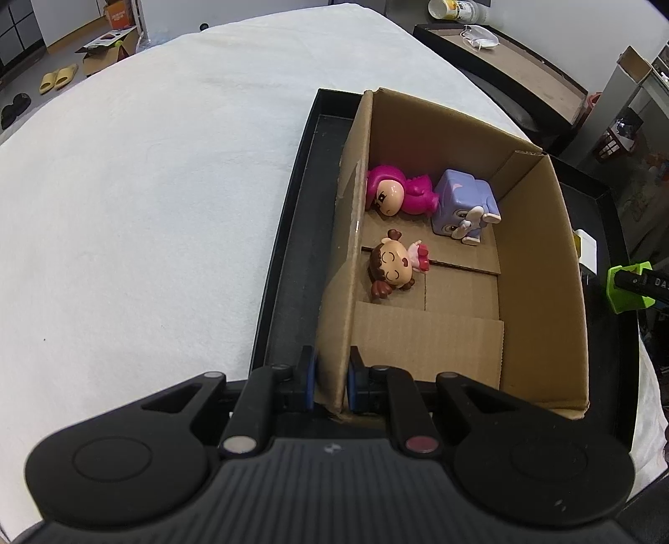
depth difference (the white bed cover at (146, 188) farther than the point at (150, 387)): 62 mm
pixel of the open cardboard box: (539, 268)
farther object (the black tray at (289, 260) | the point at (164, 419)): the black tray at (289, 260)
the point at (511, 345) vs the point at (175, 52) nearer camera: the point at (511, 345)
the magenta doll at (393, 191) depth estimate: 225 mm
